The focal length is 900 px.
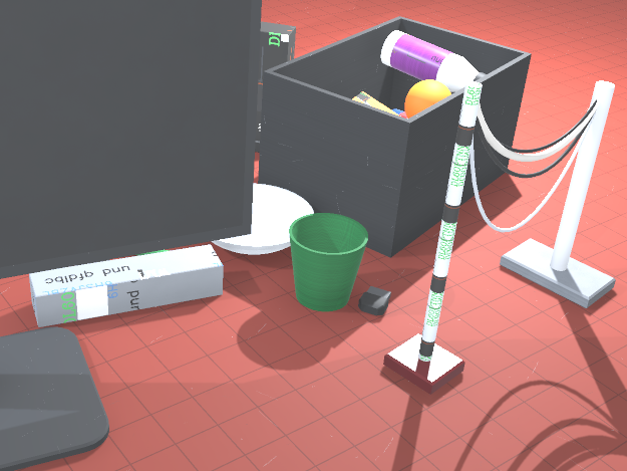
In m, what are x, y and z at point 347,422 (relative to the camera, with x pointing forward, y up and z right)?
(0.805, -0.166, 0.030)

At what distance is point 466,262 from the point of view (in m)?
1.045

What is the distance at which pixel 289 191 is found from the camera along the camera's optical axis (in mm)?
1090

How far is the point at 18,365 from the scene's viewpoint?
0.819 m

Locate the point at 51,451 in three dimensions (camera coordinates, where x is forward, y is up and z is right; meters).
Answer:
(0.733, -0.177, -0.215)

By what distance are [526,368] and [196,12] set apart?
47.1 cm

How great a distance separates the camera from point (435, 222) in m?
1.113

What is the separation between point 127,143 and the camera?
709 millimetres

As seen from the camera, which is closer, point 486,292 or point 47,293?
point 47,293

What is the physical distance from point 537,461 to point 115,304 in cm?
42.9

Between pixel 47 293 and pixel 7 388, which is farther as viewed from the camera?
pixel 47 293

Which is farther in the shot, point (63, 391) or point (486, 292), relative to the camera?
point (486, 292)

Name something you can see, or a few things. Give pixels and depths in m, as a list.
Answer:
- cup (323, 270): 0.905 m
- plug (374, 301): 0.941 m
- box (124, 284): 0.897 m
- bottle (427, 61): 1.159 m

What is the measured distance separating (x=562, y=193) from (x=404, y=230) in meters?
0.284

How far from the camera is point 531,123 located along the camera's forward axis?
140.1 centimetres

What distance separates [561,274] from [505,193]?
0.698 feet

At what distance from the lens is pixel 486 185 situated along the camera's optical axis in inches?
47.53

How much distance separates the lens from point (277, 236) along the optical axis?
3.461 feet
